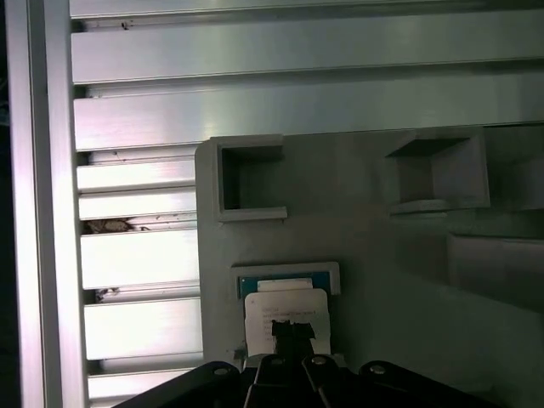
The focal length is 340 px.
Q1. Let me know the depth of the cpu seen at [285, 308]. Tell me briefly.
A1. Maybe 17.2cm.

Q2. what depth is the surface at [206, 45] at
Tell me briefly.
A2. 19.8cm, roughly.

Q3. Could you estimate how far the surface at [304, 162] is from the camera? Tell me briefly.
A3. Maybe 19.1cm.

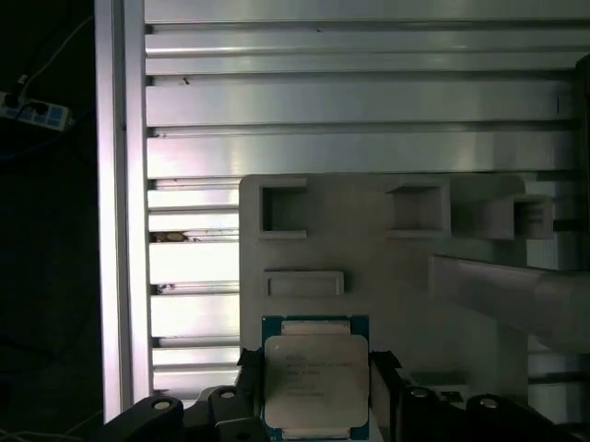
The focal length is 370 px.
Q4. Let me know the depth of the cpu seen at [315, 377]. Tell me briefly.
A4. Maybe 14.1cm.

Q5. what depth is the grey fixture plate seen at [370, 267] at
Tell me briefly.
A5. 27.2cm, roughly.

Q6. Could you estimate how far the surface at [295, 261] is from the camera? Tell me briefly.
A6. Maybe 27.0cm.

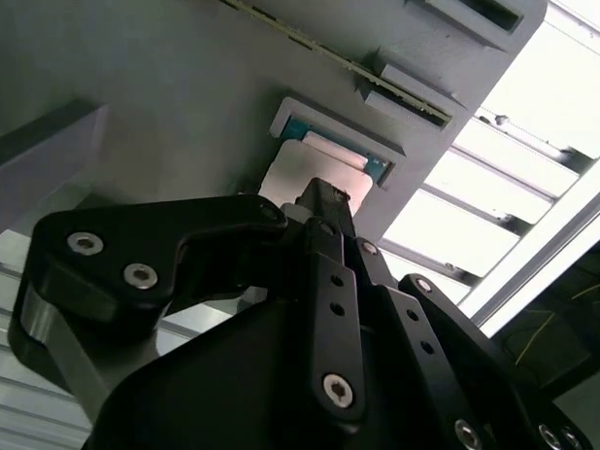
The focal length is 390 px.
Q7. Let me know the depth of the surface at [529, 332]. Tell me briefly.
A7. Maybe 138.2cm.

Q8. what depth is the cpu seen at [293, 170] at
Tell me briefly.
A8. 16.3cm, roughly.

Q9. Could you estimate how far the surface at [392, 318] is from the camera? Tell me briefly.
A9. Maybe 9.0cm.

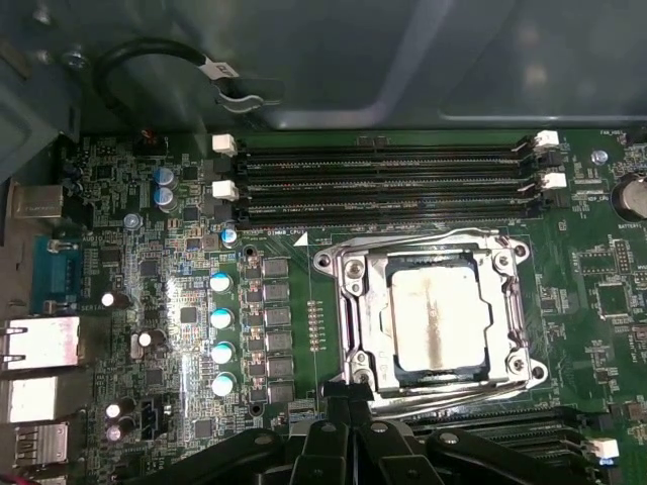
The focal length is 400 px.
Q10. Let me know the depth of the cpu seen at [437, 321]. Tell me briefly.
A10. Maybe 17.4cm.

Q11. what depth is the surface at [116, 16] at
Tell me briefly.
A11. 11.9cm, roughly.

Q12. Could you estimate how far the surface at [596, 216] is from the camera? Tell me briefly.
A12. Maybe 20.1cm.

